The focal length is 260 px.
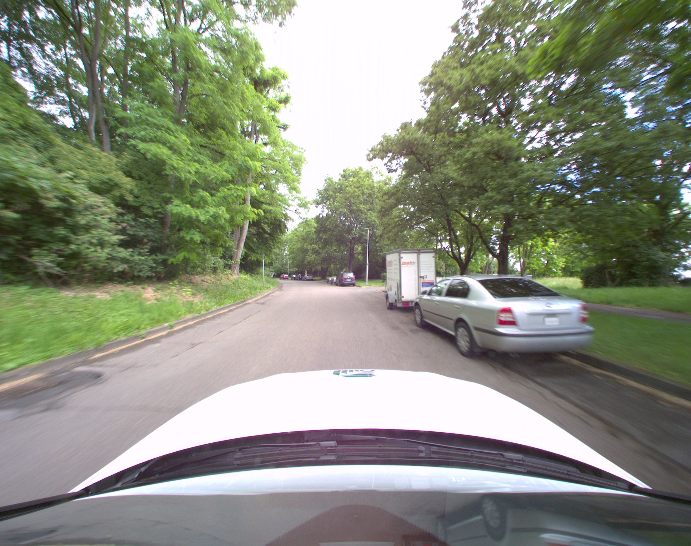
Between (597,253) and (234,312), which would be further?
(597,253)

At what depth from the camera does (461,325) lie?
478cm

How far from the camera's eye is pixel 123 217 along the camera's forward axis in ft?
27.4

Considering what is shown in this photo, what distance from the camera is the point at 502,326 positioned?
3.89 metres

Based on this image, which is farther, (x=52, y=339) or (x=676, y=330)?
(x=676, y=330)

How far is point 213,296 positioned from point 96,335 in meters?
6.06

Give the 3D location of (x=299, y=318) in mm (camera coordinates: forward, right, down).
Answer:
(8785, -1722, 1564)

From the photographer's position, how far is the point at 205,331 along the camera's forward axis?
22.5 ft

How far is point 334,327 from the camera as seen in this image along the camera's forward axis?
23.3 ft

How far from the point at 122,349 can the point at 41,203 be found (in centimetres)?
379

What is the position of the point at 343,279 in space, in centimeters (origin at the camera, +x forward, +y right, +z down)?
(2830, -78, 84)

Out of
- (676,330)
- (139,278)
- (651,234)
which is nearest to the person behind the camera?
(676,330)

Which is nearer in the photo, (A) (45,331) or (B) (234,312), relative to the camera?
(A) (45,331)

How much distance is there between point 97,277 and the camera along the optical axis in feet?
25.9

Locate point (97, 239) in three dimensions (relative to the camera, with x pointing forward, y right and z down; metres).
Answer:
(6.66, -6.50, -0.82)

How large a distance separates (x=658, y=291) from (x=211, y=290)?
2184 cm

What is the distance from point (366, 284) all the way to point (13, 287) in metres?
22.8

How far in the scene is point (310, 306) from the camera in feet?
37.6

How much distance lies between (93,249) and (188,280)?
5.75 meters

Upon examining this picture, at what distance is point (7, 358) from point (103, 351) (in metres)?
1.21

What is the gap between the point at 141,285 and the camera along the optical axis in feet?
30.3

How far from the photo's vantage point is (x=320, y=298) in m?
14.7

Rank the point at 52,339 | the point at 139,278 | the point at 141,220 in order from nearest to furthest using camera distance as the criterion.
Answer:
the point at 52,339, the point at 139,278, the point at 141,220
